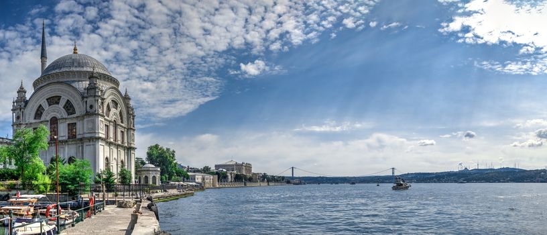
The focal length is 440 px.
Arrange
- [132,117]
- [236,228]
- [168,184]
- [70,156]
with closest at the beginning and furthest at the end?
1. [236,228]
2. [70,156]
3. [132,117]
4. [168,184]

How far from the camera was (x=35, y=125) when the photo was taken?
54.5 meters

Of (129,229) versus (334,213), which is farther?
(334,213)

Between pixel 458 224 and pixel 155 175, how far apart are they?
171 feet

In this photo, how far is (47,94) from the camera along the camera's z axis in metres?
54.6

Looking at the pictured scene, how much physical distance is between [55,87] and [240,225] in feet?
122

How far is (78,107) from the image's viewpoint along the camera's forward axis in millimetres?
53219

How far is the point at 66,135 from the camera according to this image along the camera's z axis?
53594 mm

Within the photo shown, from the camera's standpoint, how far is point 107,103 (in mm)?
55594

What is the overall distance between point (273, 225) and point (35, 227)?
14539 mm

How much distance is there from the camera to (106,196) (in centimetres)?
3972

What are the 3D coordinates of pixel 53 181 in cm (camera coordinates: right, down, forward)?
(-2006, 585, 4044)

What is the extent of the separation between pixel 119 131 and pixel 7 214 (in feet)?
121

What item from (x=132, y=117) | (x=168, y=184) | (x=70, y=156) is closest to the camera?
(x=70, y=156)

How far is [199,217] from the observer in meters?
33.5

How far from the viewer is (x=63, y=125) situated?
53.8 m

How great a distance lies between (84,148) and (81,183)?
14755 millimetres

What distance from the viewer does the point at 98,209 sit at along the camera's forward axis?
26.1 meters

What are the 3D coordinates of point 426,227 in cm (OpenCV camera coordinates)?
(950, 684, 2744)

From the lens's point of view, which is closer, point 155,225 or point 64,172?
point 155,225

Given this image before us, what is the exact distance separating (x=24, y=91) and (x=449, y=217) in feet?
170

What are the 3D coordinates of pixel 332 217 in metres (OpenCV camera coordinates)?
(4.52, 7.59, 33.75)
